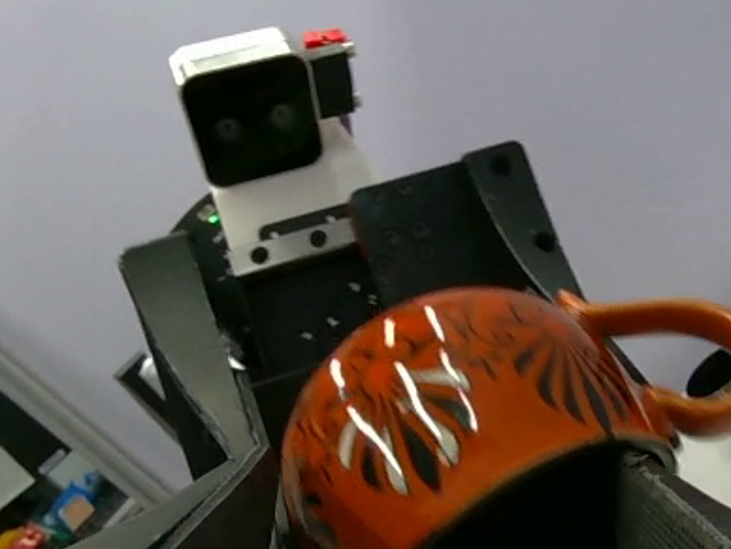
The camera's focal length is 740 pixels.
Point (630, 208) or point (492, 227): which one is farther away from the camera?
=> Point (630, 208)
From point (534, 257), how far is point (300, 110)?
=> Approx. 3.6 in
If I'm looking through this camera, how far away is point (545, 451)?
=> Approx. 4.4 in
